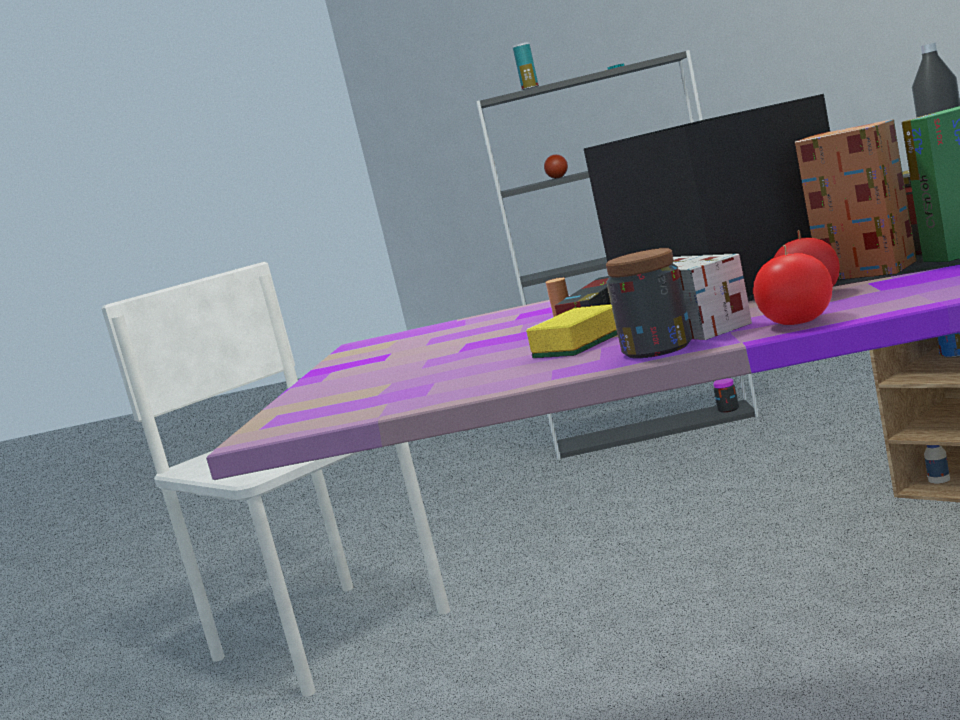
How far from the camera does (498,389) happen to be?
1144 mm

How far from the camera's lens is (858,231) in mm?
1267

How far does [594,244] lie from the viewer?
5.410m

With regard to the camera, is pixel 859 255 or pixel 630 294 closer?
pixel 630 294

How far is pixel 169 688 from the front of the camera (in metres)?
2.384

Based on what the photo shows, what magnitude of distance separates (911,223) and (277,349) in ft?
5.388

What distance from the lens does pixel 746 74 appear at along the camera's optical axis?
4530 millimetres

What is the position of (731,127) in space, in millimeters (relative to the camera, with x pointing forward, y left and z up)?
(1303, -305, 282)

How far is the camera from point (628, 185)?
57.61 inches

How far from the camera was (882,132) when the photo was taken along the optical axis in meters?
1.242

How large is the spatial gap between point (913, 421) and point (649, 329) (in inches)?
65.91

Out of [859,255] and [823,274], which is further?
[859,255]

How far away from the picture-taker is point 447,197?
19.998 ft

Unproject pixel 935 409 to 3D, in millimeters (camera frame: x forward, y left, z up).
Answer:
(2591, -1100, -119)

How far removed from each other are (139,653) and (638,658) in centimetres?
129.3

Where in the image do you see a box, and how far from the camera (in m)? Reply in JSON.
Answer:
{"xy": [858, 198], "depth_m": 1.256}

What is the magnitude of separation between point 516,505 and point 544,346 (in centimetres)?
186.5

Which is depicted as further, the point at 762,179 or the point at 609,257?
the point at 609,257
